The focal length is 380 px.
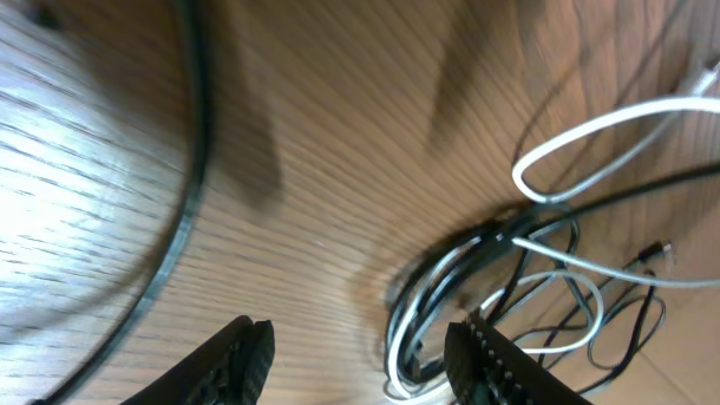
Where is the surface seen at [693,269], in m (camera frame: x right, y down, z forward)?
(0.476, 0.096, 0.542)

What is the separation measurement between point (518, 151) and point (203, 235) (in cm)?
11.8

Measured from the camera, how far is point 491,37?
107 millimetres

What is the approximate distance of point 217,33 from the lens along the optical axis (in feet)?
0.248

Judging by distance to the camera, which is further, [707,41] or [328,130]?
[707,41]

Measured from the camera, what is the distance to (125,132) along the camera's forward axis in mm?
80

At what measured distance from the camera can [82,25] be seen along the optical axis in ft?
0.214

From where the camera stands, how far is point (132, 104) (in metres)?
0.077

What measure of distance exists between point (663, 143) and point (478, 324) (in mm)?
196

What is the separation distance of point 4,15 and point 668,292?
749 mm

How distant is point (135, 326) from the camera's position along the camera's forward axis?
11.7 cm

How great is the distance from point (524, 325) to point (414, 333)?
6.69 inches

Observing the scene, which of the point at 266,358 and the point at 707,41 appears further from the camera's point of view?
the point at 707,41

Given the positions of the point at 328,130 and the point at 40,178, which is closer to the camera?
the point at 40,178

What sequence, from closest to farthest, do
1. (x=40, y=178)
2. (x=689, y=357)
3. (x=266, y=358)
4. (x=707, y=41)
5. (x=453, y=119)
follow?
(x=40, y=178) → (x=266, y=358) → (x=453, y=119) → (x=707, y=41) → (x=689, y=357)

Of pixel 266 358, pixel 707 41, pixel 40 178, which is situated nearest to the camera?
pixel 40 178

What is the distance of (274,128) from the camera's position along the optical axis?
0.095 metres

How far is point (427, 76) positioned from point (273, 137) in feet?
0.150

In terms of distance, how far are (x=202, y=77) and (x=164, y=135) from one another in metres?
0.016

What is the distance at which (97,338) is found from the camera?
0.113 metres

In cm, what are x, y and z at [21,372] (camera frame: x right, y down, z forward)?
(-9.7, 4.9, 10.9)

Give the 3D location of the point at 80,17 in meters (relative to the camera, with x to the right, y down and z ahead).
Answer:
(-0.048, -0.032, 0.065)

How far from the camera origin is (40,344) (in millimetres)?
105
